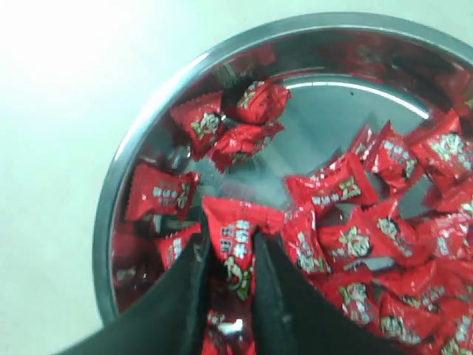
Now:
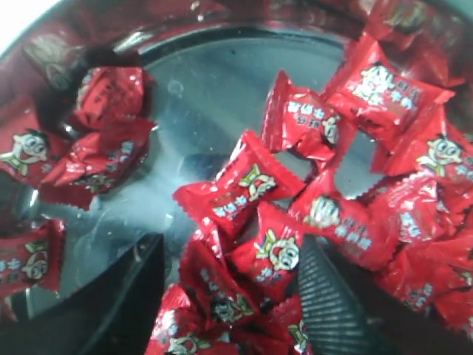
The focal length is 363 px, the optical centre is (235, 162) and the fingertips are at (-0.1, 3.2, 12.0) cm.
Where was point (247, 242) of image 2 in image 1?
[331, 226]
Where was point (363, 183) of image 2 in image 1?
[415, 210]
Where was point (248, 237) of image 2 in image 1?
[331, 223]
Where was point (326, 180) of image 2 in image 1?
[395, 202]
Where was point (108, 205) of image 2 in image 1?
[233, 173]
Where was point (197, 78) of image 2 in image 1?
[320, 105]
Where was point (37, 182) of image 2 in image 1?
[203, 146]
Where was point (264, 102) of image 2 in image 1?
[360, 135]
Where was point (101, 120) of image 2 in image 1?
[262, 119]
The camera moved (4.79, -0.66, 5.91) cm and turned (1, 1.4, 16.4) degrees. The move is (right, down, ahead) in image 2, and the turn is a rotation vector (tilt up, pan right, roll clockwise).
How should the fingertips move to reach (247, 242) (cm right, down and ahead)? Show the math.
In image 1: (331, 226)
Lens distortion: small
With the camera's turn undone = (331, 226) rotated by (-1, -1.4, -16.4) degrees = (337, 204)
Disparity in x = 337 - 247 = 90 px
Pixels from centre = 337 - 235 = 102 px
Depth = (focal length * move right - pixels from centre * move ahead) / disparity = (363 * 4.79 - 102 * 5.91) / 90 = (1738.77 - 602.82) / 90 = 1135.95 / 90 = 12.6 cm
Right of the camera = (x - centre x) * depth / focal length = (247 - 235) * 12.6 / 363 = 0.4 cm
Down from the camera = (y - centre y) * depth / focal length = (242 - 162) * 12.6 / 363 = 2.8 cm
From the fingertips = (right, down, depth) - fingertips = (0.4, 2.8, 12.6) - (-0.1, 3.2, 12.0) = (0.5, -0.4, 0.6) cm
If I closed now, would that point be between the fingertips? maybe
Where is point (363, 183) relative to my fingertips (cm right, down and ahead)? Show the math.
In image 1: (415, 210)
Lens distortion: small
With the camera's turn undone = (415, 210) rotated by (-1, -1.4, -16.4) degrees = (411, 165)
Disparity in x = 411 - 363 = 48 px
Pixels from centre = 411 - 235 = 176 px
Depth = (focal length * move right - pixels from centre * move ahead) / disparity = (363 * 4.79 - 176 * 5.91) / 48 = (1738.77 - 1040.16) / 48 = 698.61 / 48 = 14.6 cm
Right of the camera = (x - centre x) * depth / focal length = (363 - 235) * 14.6 / 363 = 5.1 cm
Down from the camera = (y - centre y) * depth / focal length = (183 - 162) * 14.6 / 363 = 0.8 cm
From the fingertips = (right, down, depth) - fingertips = (5.1, 0.8, 14.6) - (-0.1, 3.2, 12.0) = (5.2, -2.4, 2.6) cm
If I closed now, would that point be between the fingertips? no
